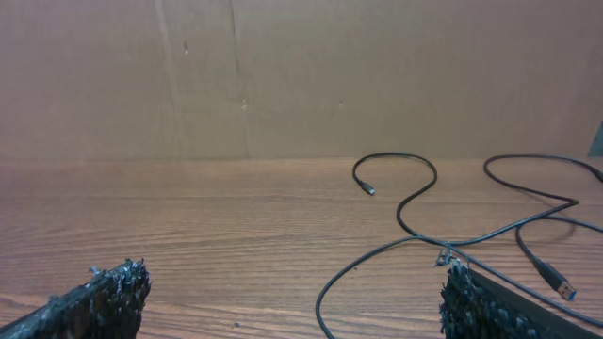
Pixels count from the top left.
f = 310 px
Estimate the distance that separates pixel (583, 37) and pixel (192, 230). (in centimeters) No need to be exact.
69 cm.
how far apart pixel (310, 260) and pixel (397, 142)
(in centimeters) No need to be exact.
34 cm.
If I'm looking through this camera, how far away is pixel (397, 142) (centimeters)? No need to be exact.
61 cm.
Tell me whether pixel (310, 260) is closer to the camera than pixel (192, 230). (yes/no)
Yes.
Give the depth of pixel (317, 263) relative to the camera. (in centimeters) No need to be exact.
36 cm.
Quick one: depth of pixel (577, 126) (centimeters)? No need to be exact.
56 cm.
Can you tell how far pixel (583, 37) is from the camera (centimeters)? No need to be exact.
50 cm.
